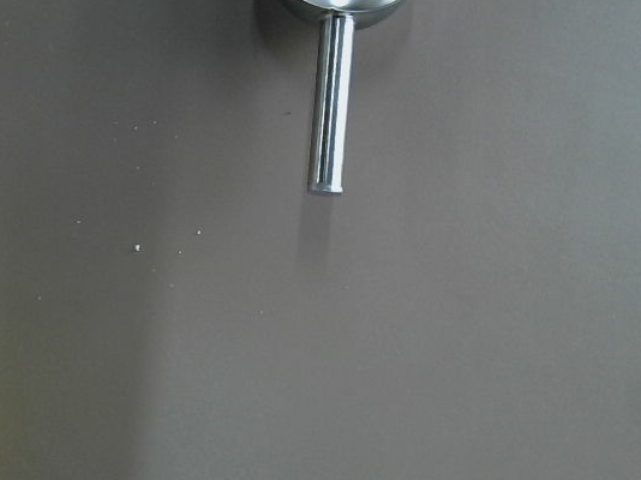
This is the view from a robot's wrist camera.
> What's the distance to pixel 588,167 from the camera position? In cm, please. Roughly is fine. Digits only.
36
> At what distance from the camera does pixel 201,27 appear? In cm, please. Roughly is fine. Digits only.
33
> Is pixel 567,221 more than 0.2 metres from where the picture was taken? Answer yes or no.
Yes.
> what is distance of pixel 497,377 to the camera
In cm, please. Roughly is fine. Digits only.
36
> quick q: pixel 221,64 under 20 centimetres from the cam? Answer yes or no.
No.
